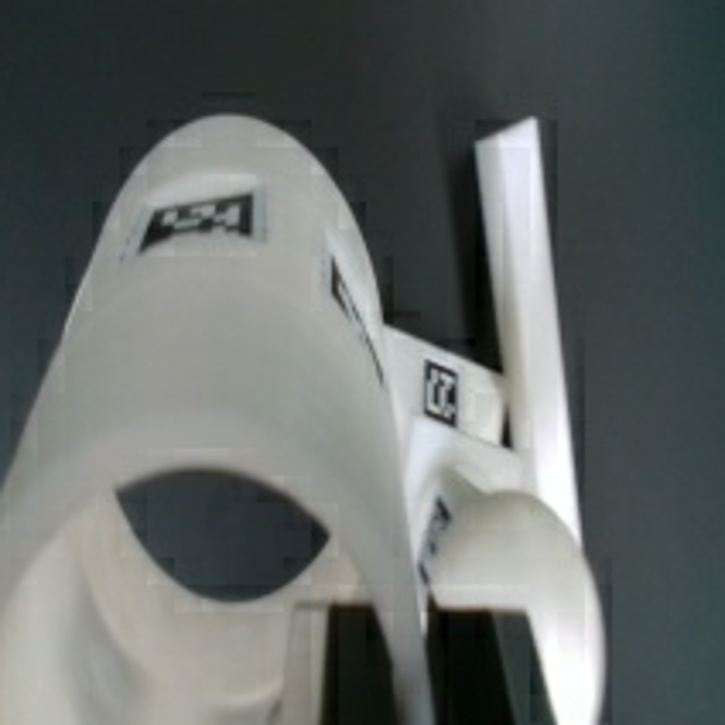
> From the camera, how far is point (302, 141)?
11.0 inches
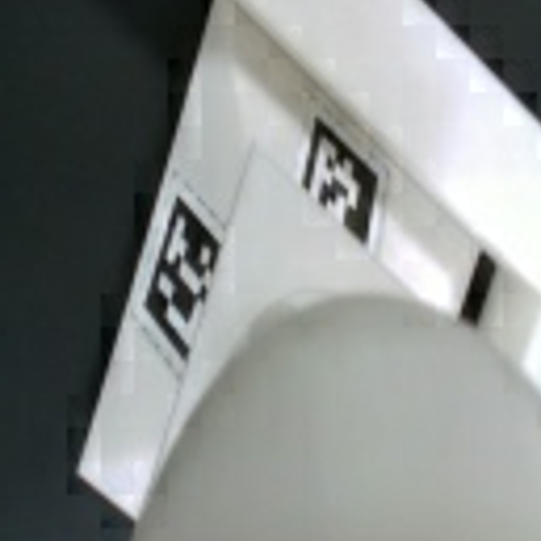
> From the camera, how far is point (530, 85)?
7.7 inches
